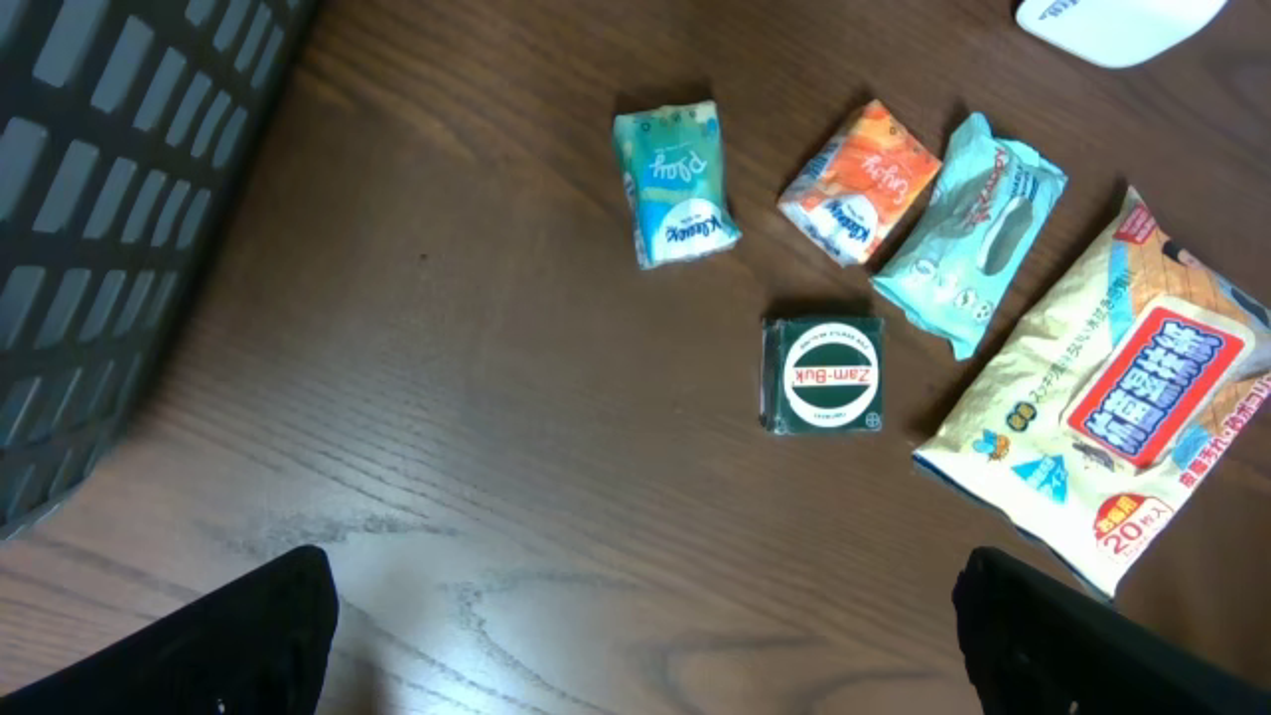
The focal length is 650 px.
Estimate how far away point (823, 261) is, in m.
0.36
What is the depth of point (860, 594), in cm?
38.3
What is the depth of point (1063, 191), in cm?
39.3
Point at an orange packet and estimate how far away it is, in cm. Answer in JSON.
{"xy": [848, 197], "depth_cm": 33.1}
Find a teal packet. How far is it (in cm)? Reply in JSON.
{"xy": [946, 277], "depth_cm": 34.1}
